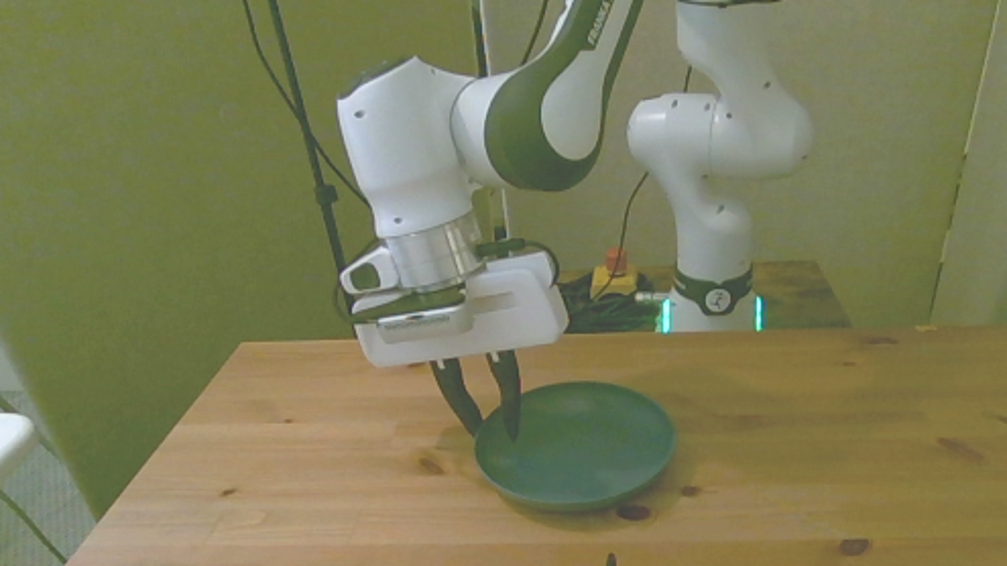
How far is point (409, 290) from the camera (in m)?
0.72
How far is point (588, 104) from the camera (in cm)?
63.7
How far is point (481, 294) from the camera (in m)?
0.70
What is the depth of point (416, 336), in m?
0.74
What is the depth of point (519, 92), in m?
0.61
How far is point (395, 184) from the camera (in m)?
0.65
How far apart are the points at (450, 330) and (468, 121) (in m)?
0.18
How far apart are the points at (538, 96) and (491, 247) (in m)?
0.14
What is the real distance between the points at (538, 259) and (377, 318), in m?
0.17
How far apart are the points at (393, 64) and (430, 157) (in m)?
0.07
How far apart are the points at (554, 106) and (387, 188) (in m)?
0.15
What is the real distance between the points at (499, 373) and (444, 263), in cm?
12.1
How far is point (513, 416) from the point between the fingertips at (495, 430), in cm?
3.7
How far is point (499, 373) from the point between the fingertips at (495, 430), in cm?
7.3
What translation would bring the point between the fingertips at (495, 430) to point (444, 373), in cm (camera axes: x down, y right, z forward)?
-5.6, -4.5, -3.2
